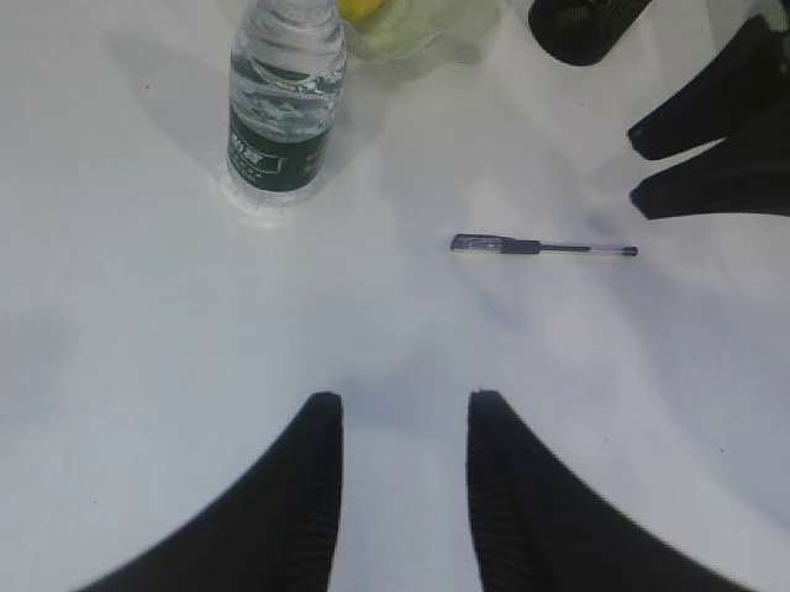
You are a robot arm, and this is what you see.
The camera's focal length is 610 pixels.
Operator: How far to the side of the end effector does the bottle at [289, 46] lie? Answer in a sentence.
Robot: Measured sideways from the fingers, the position of the bottle at [289, 46] is 52 millimeters left.
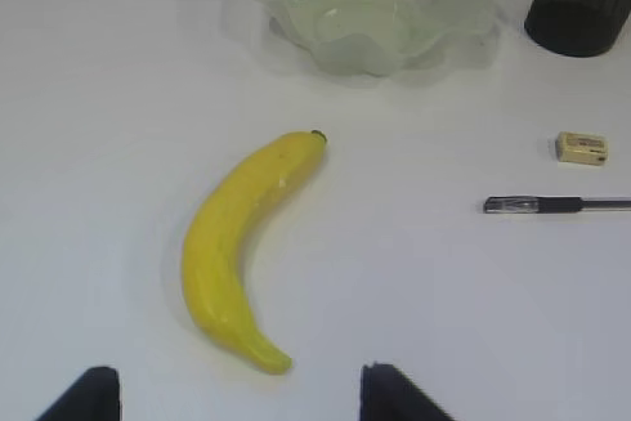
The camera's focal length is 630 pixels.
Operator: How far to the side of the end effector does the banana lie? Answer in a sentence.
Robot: Measured sideways from the fingers, the position of the banana is 32 millimeters right.
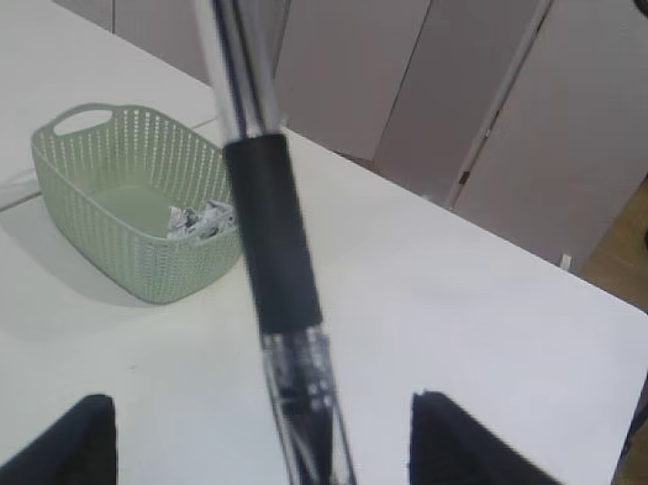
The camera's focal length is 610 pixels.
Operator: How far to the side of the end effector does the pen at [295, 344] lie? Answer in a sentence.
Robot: Measured sideways from the fingers, the position of the pen is 4 millimeters right.
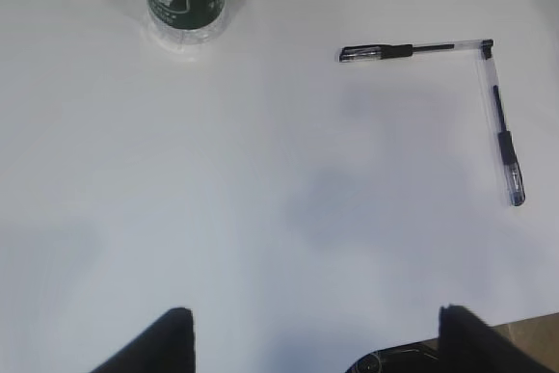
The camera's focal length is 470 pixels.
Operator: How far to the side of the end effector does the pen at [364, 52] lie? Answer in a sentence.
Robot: Measured sideways from the fingers, the position of the pen at [364, 52] is 44 millimeters right.
